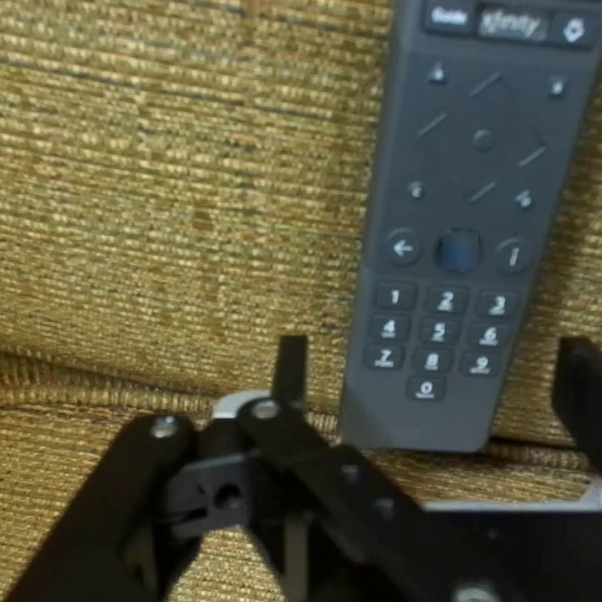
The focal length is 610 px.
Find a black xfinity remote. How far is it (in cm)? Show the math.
Pixel: (458, 221)
Edge pixels: (368, 207), (547, 232)
Span in pixels = √((547 − 368)² + (232 − 207)²) = 181 px
Actual span ≈ 4.3 cm
Distance = focal length × actual span ÷ span in pixels = 610 × 4.3 ÷ 181 = 14.5 cm
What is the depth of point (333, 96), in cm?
14.7
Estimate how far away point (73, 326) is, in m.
0.20
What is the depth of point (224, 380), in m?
0.21
